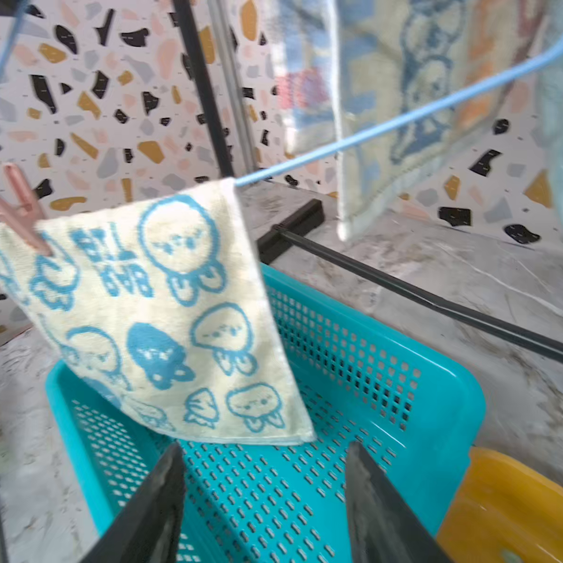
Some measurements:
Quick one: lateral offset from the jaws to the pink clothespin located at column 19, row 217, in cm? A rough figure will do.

Looks like 16 centimetres to the left.

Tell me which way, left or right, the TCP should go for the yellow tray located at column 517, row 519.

My answer: right.

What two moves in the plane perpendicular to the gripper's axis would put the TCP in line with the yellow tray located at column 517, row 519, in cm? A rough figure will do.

Go 20 centimetres to the right and 18 centimetres down.

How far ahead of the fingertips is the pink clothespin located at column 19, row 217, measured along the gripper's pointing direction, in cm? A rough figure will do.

That'd be 14 centimetres.

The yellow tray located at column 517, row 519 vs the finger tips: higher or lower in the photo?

The yellow tray located at column 517, row 519 is lower in the photo.

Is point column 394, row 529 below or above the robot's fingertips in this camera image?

Point column 394, row 529 appears below the robot's fingertips in the camera image.

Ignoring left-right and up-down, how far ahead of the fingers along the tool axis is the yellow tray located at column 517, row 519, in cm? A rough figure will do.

Close to 8 centimetres.

